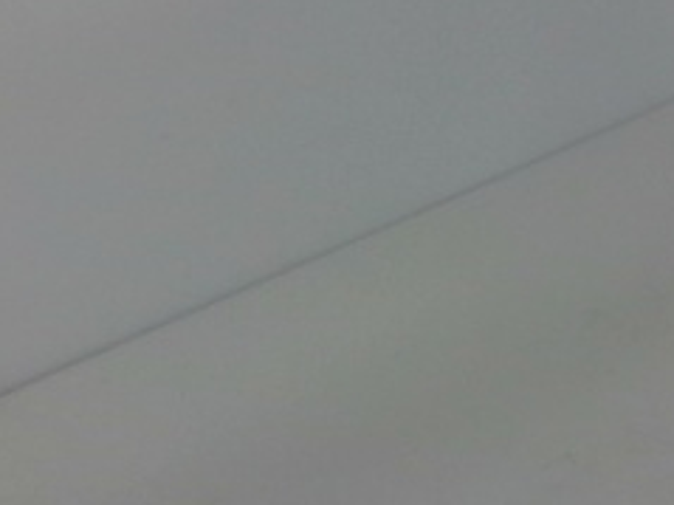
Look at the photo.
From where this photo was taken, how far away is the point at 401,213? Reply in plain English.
From the lens, the point at 401,213 is about 29.1 in away.
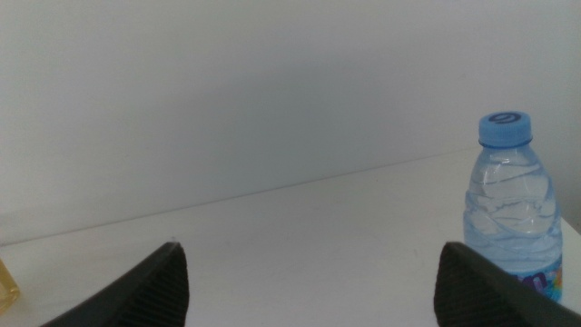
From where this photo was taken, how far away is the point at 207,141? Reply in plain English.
From the lens, the point at 207,141 is about 24.4 in away.
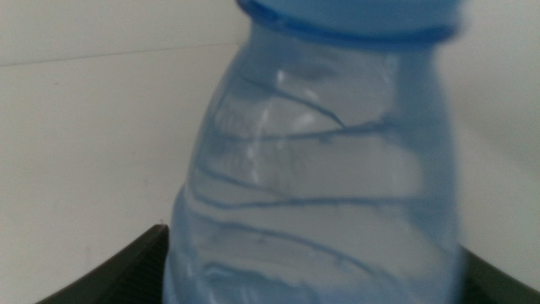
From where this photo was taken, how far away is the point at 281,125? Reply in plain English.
From the lens, the point at 281,125 is about 11.8 in away.
